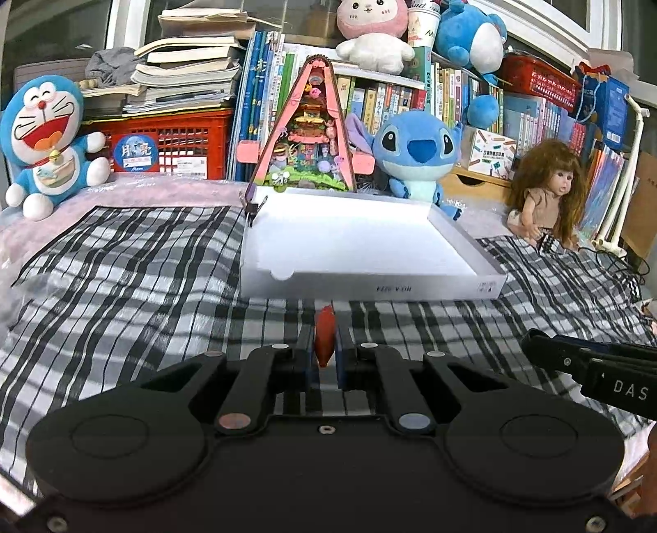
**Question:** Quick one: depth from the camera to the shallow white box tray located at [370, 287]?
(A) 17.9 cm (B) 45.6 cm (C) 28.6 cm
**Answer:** (C)

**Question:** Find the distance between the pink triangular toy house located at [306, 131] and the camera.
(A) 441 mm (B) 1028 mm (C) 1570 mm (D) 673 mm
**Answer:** (A)

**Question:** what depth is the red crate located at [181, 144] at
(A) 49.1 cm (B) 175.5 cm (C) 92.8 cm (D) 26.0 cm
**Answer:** (A)

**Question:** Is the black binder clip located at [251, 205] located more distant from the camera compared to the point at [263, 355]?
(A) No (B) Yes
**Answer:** (B)

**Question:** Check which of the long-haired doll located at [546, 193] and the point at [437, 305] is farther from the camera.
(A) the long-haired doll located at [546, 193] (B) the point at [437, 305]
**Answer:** (A)

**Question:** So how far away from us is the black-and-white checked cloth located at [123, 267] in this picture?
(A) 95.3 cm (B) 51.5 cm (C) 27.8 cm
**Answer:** (C)

